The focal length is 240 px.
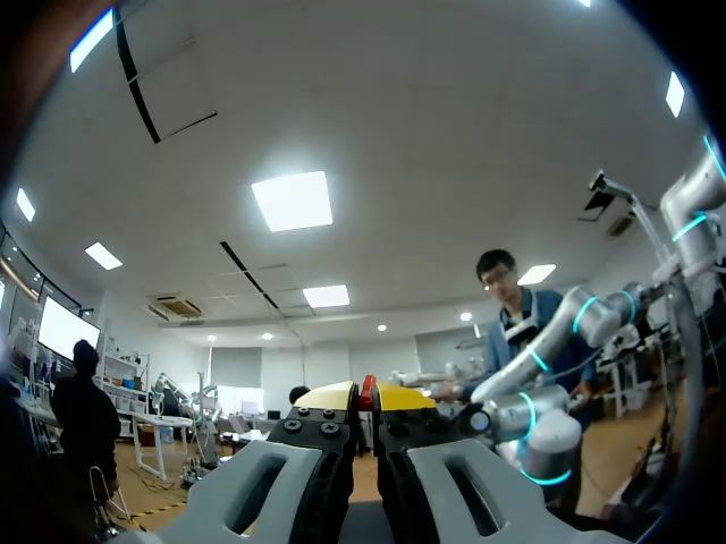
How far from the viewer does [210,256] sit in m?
2.24

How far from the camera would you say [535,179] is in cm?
177.0

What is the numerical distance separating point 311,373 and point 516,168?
5310 mm

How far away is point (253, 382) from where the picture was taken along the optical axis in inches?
194.85

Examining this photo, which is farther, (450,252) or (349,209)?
(450,252)

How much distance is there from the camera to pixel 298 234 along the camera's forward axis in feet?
7.22

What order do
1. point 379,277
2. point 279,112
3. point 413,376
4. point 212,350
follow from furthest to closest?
point 212,350 > point 379,277 > point 413,376 > point 279,112

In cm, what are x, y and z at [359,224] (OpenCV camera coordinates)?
(-8.9, -51.9, 222.0)

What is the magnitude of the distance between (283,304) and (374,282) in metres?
1.45

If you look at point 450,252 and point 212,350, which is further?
point 212,350

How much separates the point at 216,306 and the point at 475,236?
3895 mm

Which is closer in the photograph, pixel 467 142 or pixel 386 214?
pixel 467 142

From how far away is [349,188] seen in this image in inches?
71.46

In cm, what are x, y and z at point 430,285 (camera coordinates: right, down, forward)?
(93.7, 7.4, 355.7)

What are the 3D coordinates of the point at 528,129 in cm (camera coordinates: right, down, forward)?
(125.0, -118.1, 129.4)

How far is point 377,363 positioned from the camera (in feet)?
16.97

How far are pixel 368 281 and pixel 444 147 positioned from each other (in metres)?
2.05

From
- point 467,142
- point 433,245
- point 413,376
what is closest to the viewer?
point 467,142

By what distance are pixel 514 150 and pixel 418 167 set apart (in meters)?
0.86

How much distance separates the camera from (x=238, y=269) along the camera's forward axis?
2.54 metres

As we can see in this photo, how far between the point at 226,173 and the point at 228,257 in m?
1.14

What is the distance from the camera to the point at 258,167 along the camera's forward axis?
1478mm

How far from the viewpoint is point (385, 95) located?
1.14 m
